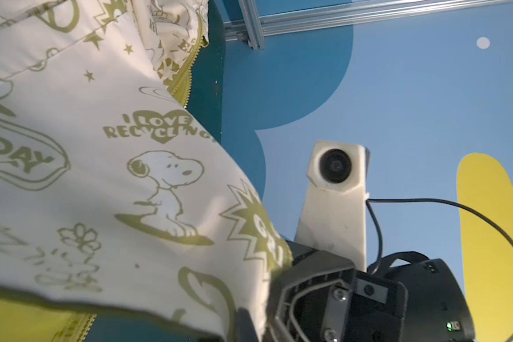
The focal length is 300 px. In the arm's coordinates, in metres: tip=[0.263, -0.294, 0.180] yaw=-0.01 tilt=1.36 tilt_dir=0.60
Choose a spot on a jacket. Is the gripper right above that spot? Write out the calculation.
Jacket: at (130, 134)
Going straight down, the gripper lands at: (198, 321)
Gap right in the image ≈ 0.044 m, after correcting for the viewing angle (in raw pixels, the point is left of the landing spot)
Gap up in the image ≈ 0.067 m
Image right, in the arm's axes = (cos(yaw), sin(yaw)) = (cos(-0.01), sin(-0.01)) = (1.000, -0.010)
Image up, in the arm's axes = (-sin(yaw), cos(yaw)) = (0.010, 1.000)
Move = gap right × image right + gap up × image up = 0.044 × (1.000, -0.010) + 0.067 × (0.010, 1.000) = (0.045, 0.067) m
Target = tip + move = (0.263, -0.294) + (0.045, 0.067) = (0.308, -0.227) m
Distance to move = √(0.045² + 0.067²) = 0.081 m
Lined up (within 0.02 m)? 0.081 ≥ 0.02, so no
